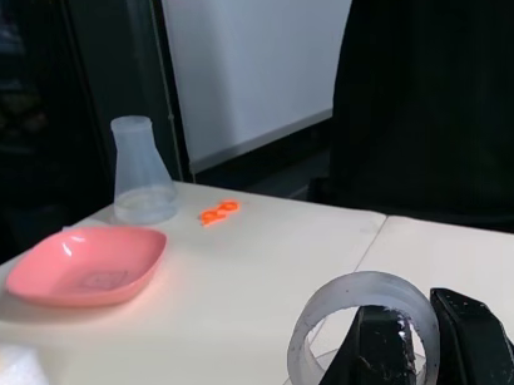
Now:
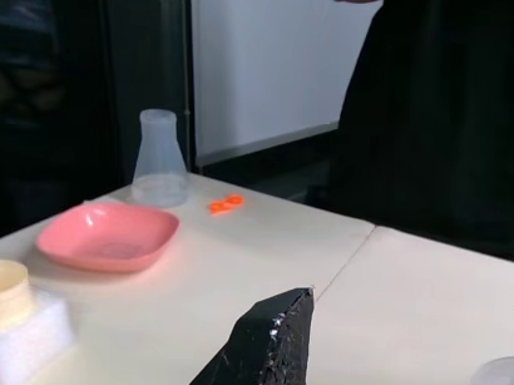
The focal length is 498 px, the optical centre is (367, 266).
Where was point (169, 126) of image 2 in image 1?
[145, 132]
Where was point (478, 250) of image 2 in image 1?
[502, 229]
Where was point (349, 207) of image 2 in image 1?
[354, 198]
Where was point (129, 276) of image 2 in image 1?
[114, 309]
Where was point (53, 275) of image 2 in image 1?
[30, 318]
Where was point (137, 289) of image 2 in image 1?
[125, 322]
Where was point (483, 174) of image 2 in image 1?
[498, 145]
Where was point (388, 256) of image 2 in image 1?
[404, 249]
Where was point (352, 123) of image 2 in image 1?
[348, 106]
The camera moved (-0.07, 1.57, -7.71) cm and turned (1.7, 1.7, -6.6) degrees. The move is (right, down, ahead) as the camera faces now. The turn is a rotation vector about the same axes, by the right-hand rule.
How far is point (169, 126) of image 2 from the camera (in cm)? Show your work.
Match in image 1: (145, 132)
Lens distortion: small
With the camera's turn undone = (145, 132) rotated by (-1.7, -1.7, 6.6) degrees = (145, 121)
Shift in x = 145 - 169 = -24 px
Pixels from centre = 145 - 367 = -222 px
Depth = (focal length * move right - pixels from centre * move ahead) / shift = (498 * (-0.07) - (-222) * (-7.71)) / (-24) = (-34.86 - 1711.62) / (-24) = -1746.48 / (-24) = 72.8 cm
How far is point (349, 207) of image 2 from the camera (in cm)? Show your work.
Match in image 1: (354, 198)
Lens distortion: small
With the camera's turn undone = (354, 198) rotated by (-1.7, -1.7, 6.6) degrees = (346, 211)
Shift in y = 211 - 207 = 4 px, too small to triangulate
Depth: about 89.6 cm
